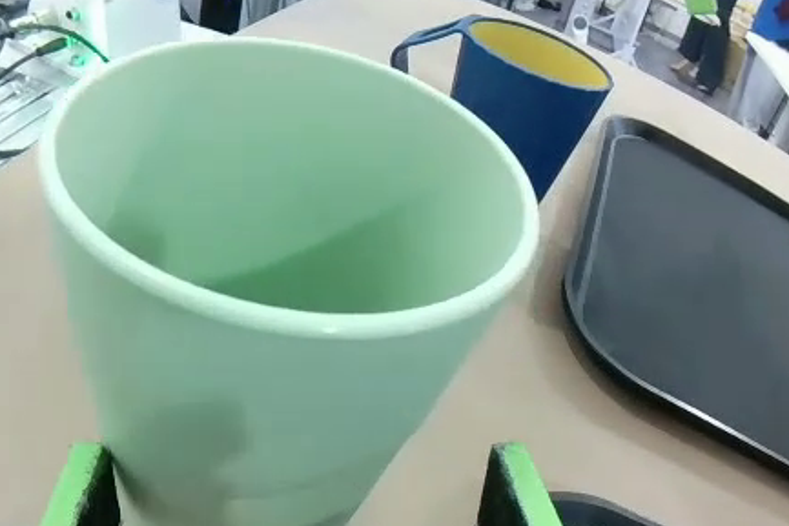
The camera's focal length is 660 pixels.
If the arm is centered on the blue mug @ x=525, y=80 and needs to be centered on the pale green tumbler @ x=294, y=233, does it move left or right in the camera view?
left
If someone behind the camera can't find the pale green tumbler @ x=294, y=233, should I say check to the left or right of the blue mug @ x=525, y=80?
left
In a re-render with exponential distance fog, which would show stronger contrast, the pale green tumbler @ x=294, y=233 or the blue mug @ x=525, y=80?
the pale green tumbler
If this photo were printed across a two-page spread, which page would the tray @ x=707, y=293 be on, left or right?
right
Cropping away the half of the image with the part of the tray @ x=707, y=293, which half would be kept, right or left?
left
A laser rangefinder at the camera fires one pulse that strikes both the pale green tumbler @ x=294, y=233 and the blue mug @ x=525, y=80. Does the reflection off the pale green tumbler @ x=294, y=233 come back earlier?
yes
